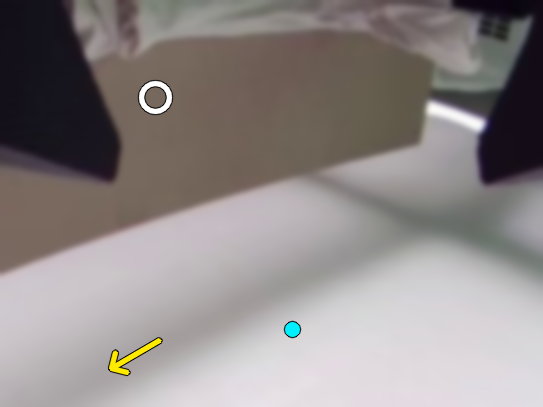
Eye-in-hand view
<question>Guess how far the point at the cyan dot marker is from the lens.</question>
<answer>Approximately 0.613 meters</answer>
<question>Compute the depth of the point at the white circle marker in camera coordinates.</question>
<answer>Approximately 0.596 meters</answer>
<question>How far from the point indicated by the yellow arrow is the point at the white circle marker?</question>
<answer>Approximately 0.280 meters</answer>
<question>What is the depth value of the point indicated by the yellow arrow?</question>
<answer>Approximately 0.541 meters</answer>
